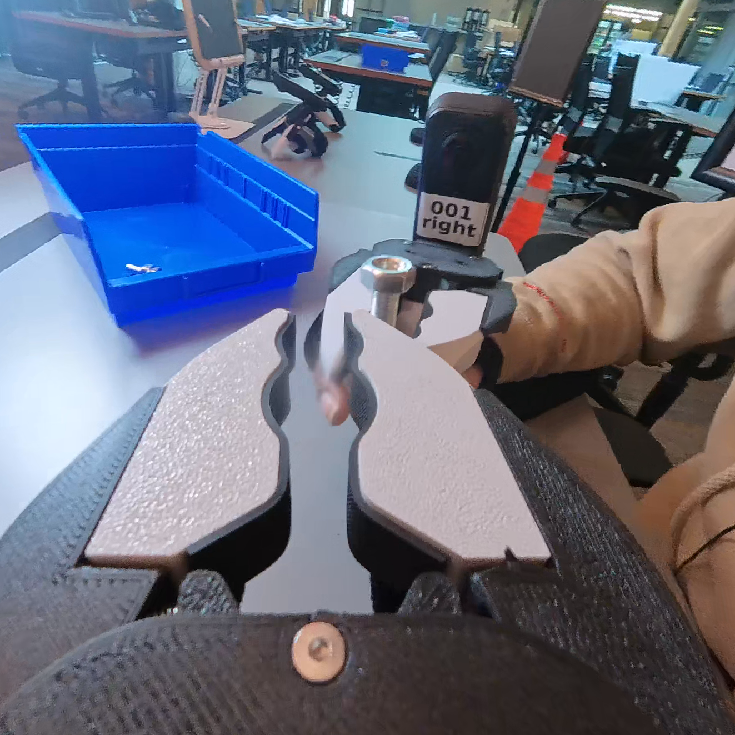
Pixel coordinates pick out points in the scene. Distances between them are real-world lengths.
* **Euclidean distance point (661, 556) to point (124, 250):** 54.5 centimeters.
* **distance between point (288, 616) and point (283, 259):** 40.1 centimeters.
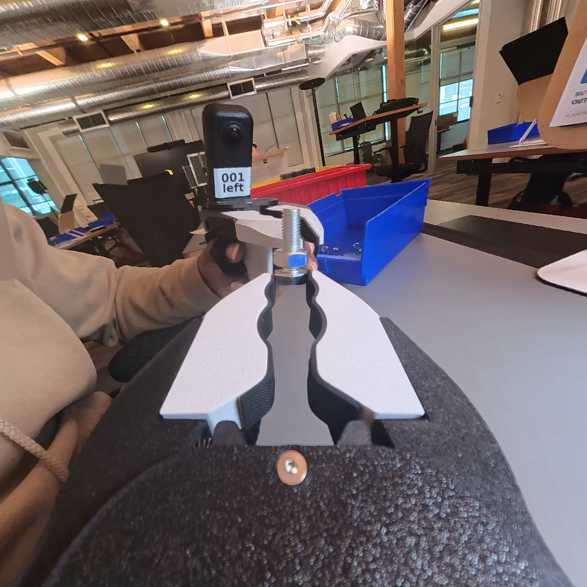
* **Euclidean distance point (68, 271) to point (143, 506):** 38.9 centimeters.
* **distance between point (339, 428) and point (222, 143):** 25.0 centimeters.
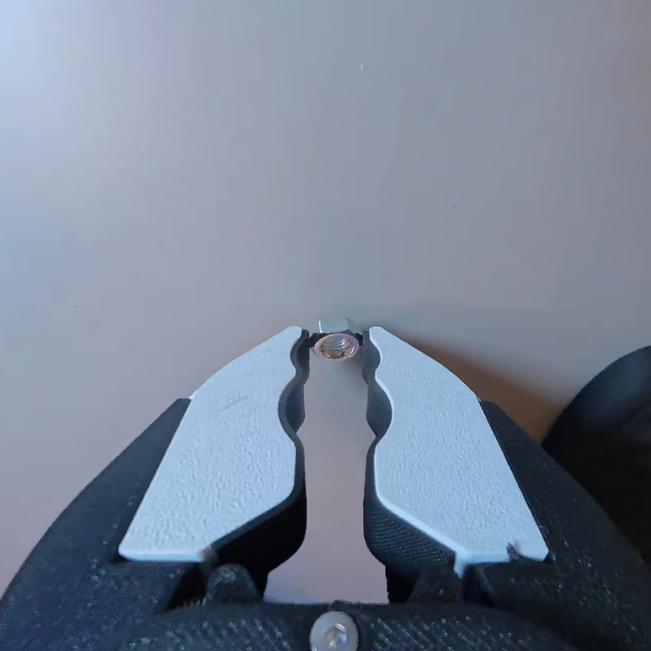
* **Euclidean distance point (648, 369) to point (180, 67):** 18.9 centimeters.
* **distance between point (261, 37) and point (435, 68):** 5.0 centimeters.
